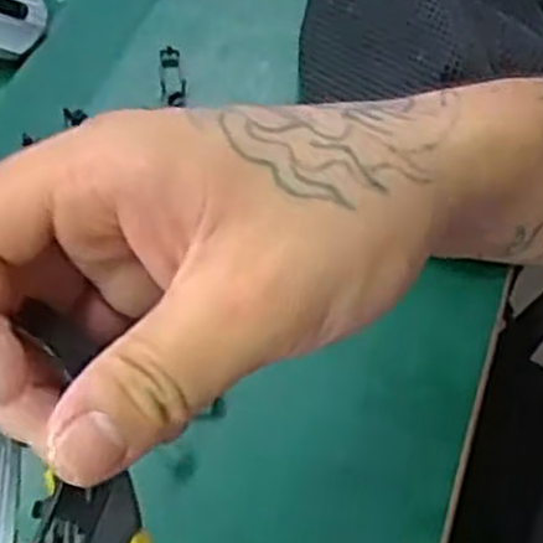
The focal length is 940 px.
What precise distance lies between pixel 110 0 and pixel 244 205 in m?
0.392

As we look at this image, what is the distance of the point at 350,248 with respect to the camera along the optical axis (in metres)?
0.223

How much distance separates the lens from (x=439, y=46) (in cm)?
45.6

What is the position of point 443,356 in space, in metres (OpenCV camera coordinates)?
(0.084, 0.041, 0.461)

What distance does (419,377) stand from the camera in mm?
456

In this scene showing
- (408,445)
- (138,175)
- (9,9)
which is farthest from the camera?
(9,9)

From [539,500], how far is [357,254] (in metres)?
0.349

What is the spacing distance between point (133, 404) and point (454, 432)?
10.16 inches

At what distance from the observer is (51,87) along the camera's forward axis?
53.7 centimetres

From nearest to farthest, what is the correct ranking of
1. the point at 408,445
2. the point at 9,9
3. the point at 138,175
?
1. the point at 138,175
2. the point at 408,445
3. the point at 9,9

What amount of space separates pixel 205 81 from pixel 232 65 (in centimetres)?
2.0

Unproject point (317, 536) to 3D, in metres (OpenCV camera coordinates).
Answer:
(0.020, 0.112, 0.412)

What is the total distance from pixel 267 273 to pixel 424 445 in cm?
24.9

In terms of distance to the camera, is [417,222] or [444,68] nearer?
[417,222]

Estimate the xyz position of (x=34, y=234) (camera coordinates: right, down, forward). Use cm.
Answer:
(-5.6, -0.9, 22.5)

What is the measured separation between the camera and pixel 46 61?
0.545m

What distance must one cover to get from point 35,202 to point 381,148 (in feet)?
0.276

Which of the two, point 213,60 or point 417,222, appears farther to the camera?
point 213,60

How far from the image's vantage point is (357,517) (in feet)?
1.374

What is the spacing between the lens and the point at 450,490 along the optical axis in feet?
1.419

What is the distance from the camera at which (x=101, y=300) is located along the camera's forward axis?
10.11 inches

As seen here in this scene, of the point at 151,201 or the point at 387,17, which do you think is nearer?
the point at 151,201

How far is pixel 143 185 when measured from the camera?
0.720 ft
